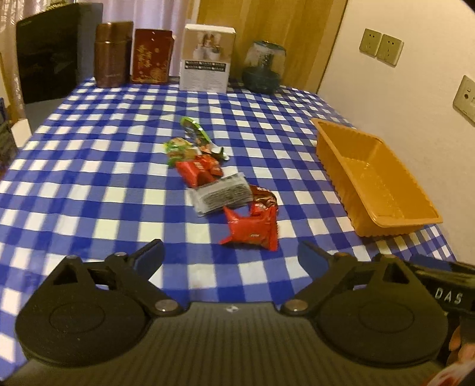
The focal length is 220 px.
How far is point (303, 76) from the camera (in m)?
0.74
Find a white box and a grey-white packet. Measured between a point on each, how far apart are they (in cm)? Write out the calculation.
White box: pixel (208, 58), depth: about 51.1 cm
Grey-white packet: pixel (221, 196), depth: about 27.8 cm
Gap in the image plane: about 35.4 cm
Depth gap = 51.1 - 27.8 = 23.3 cm
Distance = sqrt(gap in the image plane^2 + depth gap^2) = sqrt(35.4^2 + 23.3^2) = 42.4 cm
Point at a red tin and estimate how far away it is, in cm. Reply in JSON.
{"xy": [152, 56], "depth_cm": 50.6}
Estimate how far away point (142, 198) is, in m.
0.27
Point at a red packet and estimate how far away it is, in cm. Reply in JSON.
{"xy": [252, 230], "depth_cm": 23.8}
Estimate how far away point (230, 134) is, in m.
0.43
